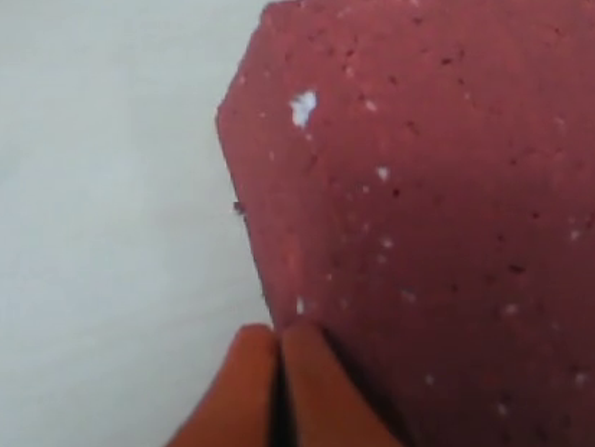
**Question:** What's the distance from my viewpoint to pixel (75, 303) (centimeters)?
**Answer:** 13.8 centimeters

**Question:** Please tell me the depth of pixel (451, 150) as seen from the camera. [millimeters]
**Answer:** 114 millimeters

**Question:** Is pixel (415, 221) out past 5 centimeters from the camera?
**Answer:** yep

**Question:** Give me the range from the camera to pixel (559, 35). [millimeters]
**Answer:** 125 millimeters

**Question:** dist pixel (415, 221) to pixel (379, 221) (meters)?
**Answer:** 0.005 meters

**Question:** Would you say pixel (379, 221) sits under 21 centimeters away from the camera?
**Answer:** yep

